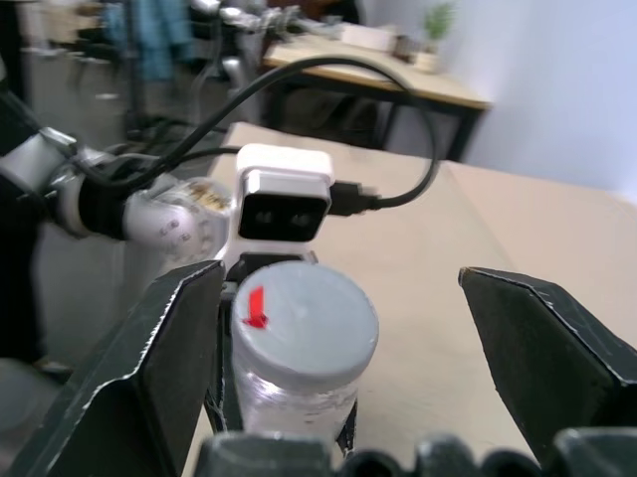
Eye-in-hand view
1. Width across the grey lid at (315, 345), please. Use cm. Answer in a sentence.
My estimate is 4.6 cm.
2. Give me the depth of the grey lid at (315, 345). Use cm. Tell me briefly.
Maybe 11.9 cm.
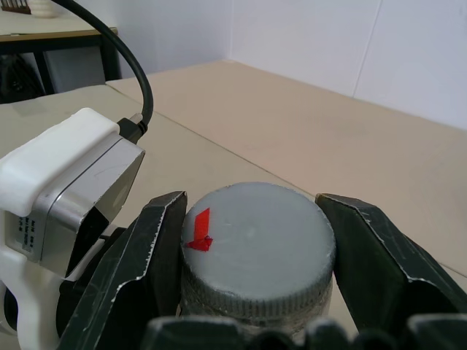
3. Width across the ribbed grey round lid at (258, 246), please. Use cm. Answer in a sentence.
My estimate is 4.2 cm.
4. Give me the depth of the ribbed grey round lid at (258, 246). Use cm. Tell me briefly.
Maybe 7.8 cm.
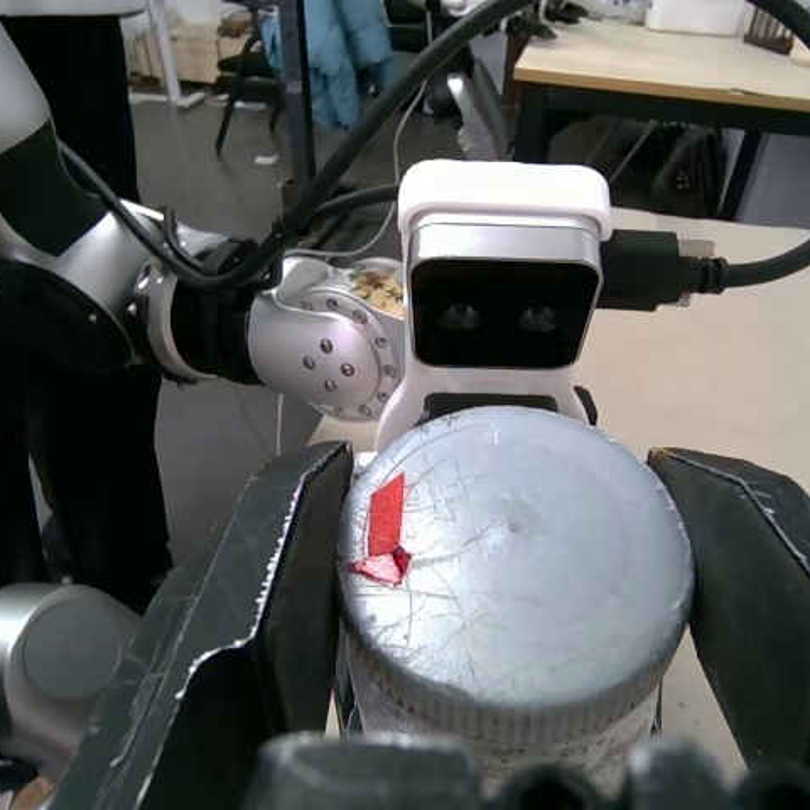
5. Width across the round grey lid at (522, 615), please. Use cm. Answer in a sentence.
My estimate is 4.4 cm.
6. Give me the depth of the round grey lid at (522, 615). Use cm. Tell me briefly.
Maybe 7.8 cm.
